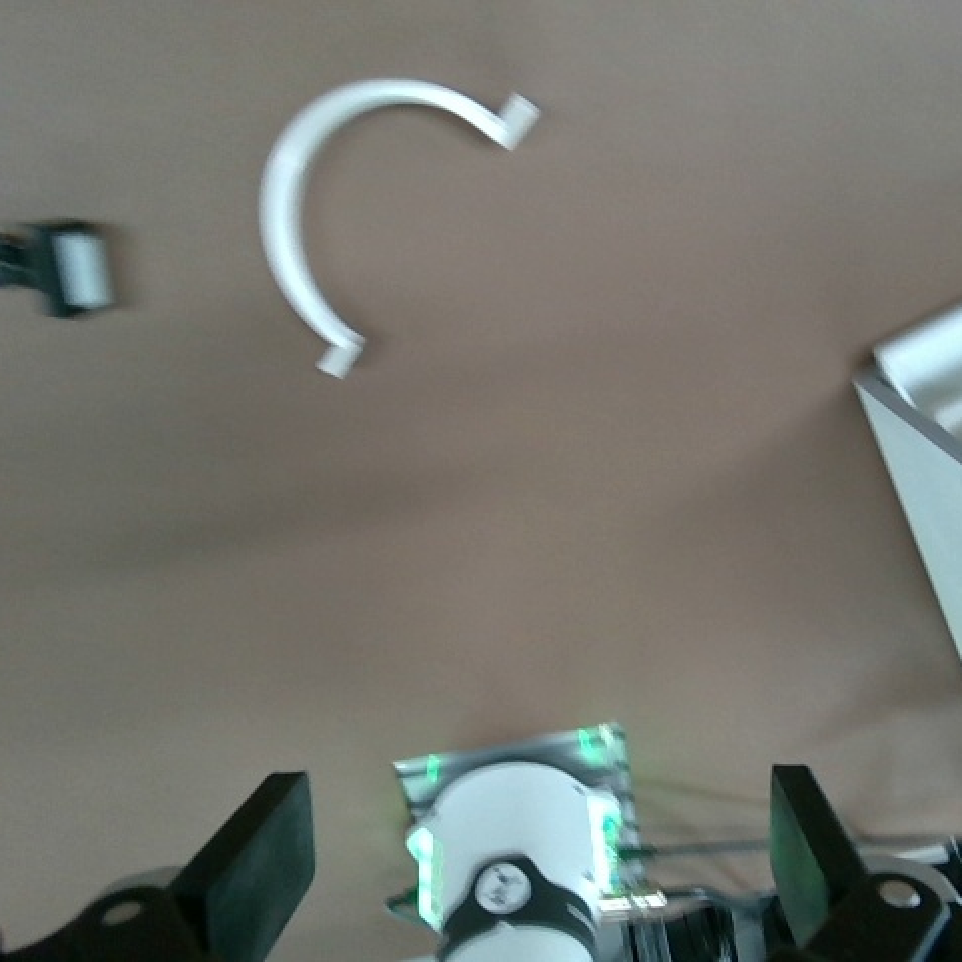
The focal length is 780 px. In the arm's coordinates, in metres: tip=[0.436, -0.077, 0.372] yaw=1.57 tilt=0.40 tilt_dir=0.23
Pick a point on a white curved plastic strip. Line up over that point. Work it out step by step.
White curved plastic strip: pixel (291, 159)
Where the gripper would land: (515, 319)
Gap right in the picture ≈ -0.119 m
Gap up in the picture ≈ 0.101 m
Picture right, in the arm's axes = (cos(yaw), sin(yaw)) = (cos(1.57), sin(1.57)) = (0.001, 1.000)
Picture up, in the arm's axes = (-sin(yaw), cos(yaw)) = (-1.000, 0.001)
Move = gap right × picture right + gap up × picture up = -0.119 × (0.001, 1.000) + 0.101 × (-1.000, 0.001) = (-0.101, -0.119) m
Goal = tip + move = (0.436, -0.077) + (-0.101, -0.119) = (0.335, -0.196) m
Length of the move = √((-0.101)² + (-0.119)²) = 0.156 m
Already lined up (within 0.02 m)? 0.156 ≥ 0.02, so no
